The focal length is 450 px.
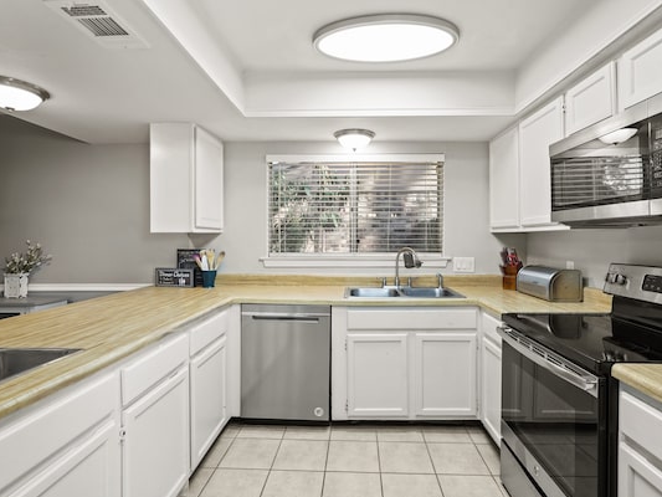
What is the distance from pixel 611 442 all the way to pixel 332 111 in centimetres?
219

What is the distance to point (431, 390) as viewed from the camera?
2.82 m

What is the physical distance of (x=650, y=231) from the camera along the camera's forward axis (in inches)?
79.9

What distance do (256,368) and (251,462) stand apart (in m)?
0.59

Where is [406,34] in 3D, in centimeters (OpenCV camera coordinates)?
(37, -105, 220)

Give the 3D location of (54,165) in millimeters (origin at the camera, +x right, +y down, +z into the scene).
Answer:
(-2133, -638, 3558)

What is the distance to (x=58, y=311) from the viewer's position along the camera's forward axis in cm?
227

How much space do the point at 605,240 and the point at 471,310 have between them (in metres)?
0.84

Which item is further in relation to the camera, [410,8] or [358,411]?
[358,411]

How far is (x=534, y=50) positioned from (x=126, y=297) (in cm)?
281

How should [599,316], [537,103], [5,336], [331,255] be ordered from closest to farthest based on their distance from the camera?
[5,336], [599,316], [537,103], [331,255]

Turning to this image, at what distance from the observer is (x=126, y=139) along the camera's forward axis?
11.2 ft

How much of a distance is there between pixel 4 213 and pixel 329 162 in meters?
2.54

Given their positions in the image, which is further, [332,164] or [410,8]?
[332,164]

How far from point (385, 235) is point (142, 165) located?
6.44 feet

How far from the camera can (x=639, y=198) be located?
1.53m

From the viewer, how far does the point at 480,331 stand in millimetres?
2759

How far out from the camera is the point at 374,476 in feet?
7.53

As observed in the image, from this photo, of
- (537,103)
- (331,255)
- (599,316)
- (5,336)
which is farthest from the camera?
(331,255)

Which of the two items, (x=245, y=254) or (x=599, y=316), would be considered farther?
(x=245, y=254)

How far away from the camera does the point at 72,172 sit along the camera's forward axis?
3.56 m

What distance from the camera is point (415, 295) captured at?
10.8ft

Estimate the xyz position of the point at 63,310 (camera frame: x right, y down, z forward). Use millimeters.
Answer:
(-1335, 308, 2315)
